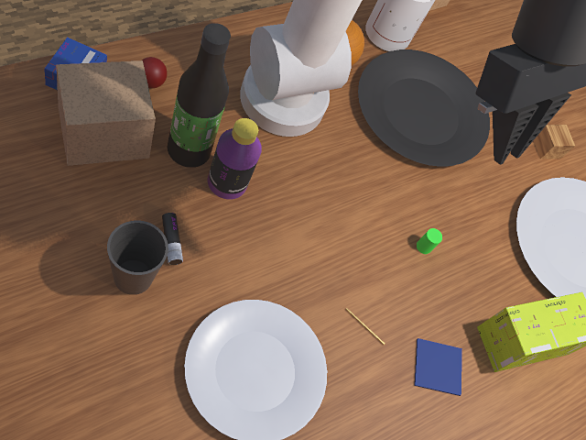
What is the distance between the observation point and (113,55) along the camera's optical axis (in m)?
1.004

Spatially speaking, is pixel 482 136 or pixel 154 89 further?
pixel 482 136

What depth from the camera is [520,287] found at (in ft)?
3.289

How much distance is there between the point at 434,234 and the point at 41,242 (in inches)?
19.95

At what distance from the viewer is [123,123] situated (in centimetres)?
85.5

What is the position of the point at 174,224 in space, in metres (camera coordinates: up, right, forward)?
(-0.005, -0.149, 0.889)

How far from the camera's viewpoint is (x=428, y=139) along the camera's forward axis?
1.078 meters

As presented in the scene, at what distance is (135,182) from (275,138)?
0.695ft

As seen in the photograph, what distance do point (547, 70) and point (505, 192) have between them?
0.550 meters

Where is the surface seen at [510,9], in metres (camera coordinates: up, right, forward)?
(0.378, 0.391, 1.274)

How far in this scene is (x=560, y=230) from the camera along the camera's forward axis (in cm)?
106.4

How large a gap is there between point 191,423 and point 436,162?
1.685 feet

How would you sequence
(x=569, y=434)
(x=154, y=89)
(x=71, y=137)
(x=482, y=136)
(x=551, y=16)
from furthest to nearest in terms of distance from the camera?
(x=482, y=136) > (x=154, y=89) > (x=569, y=434) > (x=71, y=137) > (x=551, y=16)

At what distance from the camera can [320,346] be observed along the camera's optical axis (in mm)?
867

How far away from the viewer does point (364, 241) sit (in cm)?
97.1

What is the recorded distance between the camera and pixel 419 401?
34.83 inches
